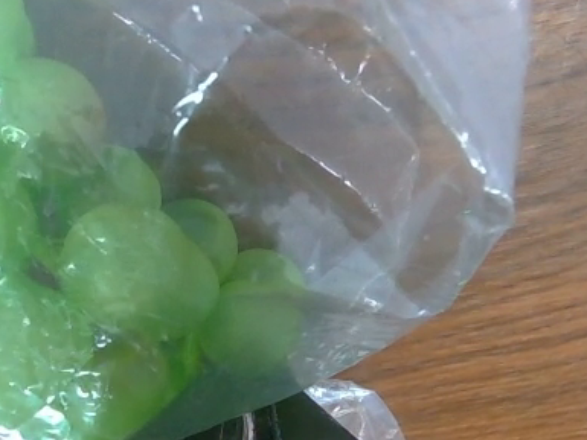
Please tell me the depth of the spot at 505,203 as seen from the camera. In cm, please. Answer in JSON.
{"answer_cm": 12.7}
Is the spot at 540,235 farther from the camera than the spot at 525,366? Answer in JSON.
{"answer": false}
camera to the spot at 261,145 distance pls
In cm, please. Answer in JSON.
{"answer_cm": 11.9}
